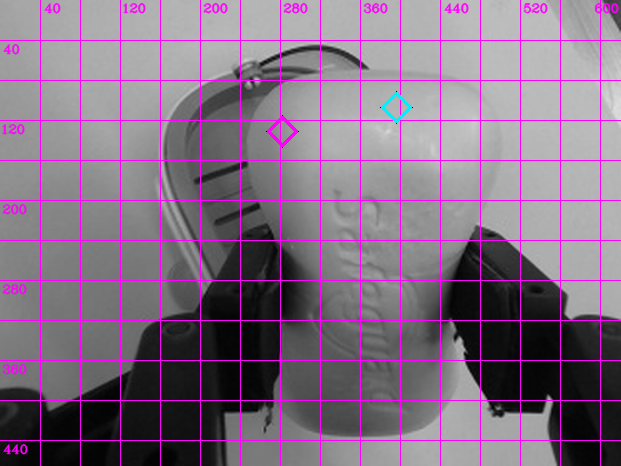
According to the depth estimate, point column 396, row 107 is 3.0 in from the camera.
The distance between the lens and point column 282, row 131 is 3.1 in.
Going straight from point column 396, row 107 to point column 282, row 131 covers 0.8 in.
